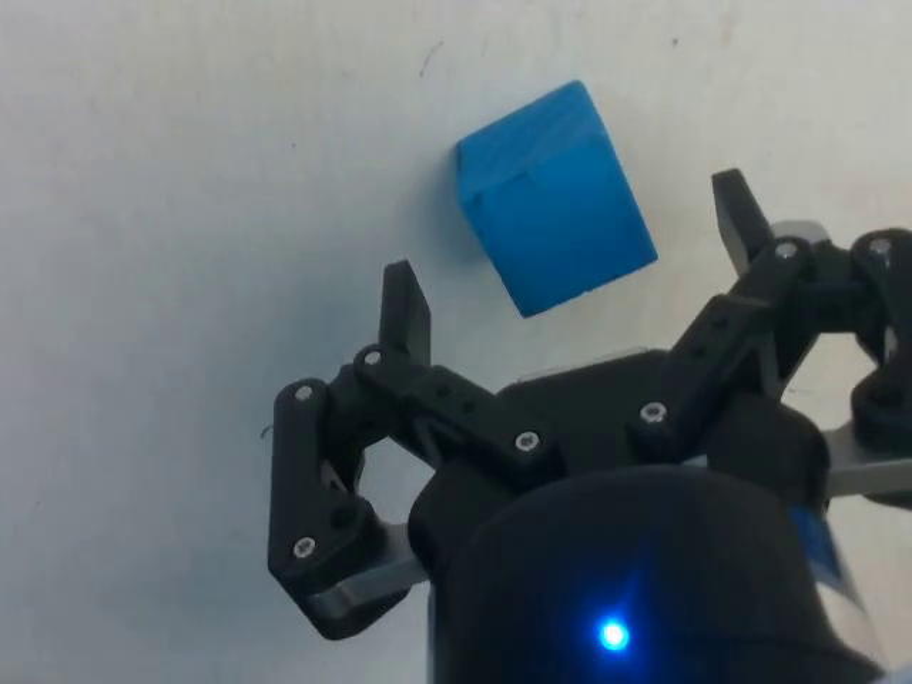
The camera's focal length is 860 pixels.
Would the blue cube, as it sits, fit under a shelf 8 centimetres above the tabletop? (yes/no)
Yes

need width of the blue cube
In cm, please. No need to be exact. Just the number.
5

